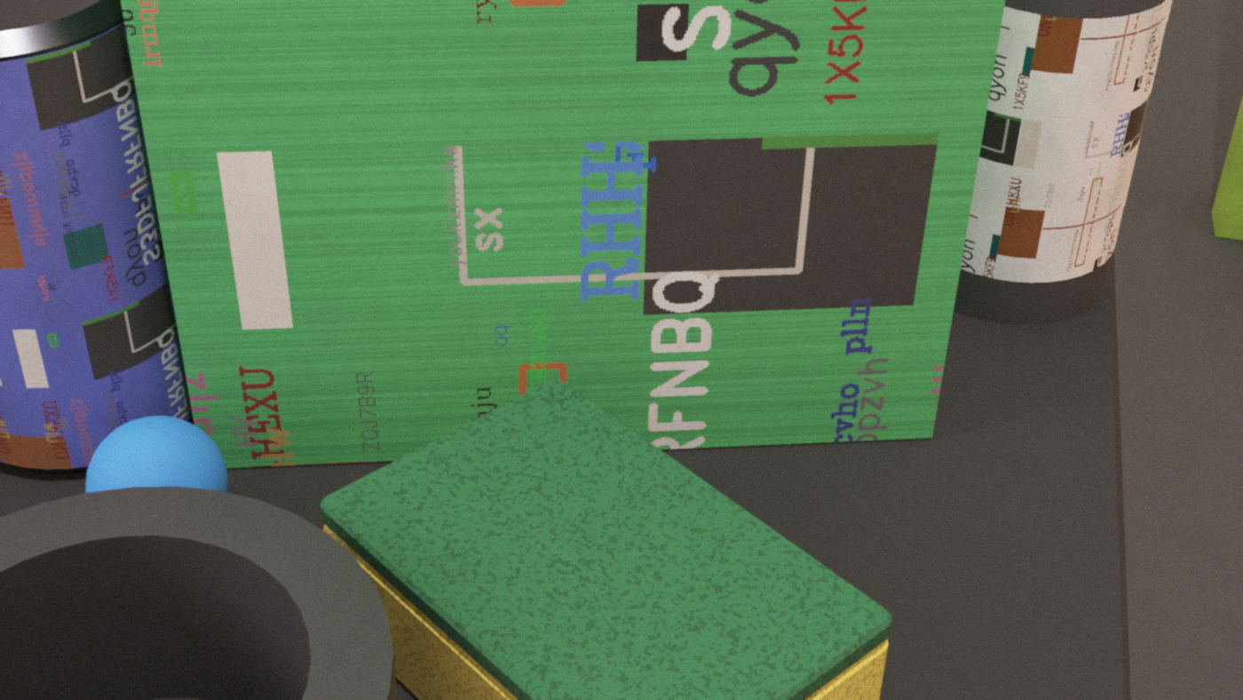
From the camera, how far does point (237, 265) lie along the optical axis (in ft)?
1.264

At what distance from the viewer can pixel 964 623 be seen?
15.04 inches

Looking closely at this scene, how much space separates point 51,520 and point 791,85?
0.606 ft

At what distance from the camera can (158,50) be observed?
1.153 feet

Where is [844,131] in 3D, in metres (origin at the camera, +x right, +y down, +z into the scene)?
(0.052, -0.050, 0.378)

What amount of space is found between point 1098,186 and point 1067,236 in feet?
0.055

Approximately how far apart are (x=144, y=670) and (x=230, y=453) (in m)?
0.078

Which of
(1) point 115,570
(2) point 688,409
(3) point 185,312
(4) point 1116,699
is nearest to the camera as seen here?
(1) point 115,570

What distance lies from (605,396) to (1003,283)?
131 mm

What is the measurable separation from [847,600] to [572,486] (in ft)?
0.219

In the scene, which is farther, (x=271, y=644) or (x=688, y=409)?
(x=688, y=409)

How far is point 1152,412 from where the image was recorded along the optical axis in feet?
6.156

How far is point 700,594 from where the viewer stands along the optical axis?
0.337 m

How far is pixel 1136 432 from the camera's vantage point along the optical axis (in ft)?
6.059

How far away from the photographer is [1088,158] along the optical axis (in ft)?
1.473

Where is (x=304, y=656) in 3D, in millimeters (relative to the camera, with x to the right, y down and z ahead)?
(-63, 61, 324)

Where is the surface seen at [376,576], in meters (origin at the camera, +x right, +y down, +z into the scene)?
(-0.052, 0.048, 0.350)

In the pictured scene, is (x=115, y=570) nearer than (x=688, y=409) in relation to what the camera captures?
Yes

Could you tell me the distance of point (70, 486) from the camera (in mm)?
415

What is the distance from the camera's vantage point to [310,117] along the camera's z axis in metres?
0.364

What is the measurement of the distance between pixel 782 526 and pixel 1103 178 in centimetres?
14.0

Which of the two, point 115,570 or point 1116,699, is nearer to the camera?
point 115,570

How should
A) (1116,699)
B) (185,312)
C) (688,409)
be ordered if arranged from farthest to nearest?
(688,409) > (185,312) > (1116,699)
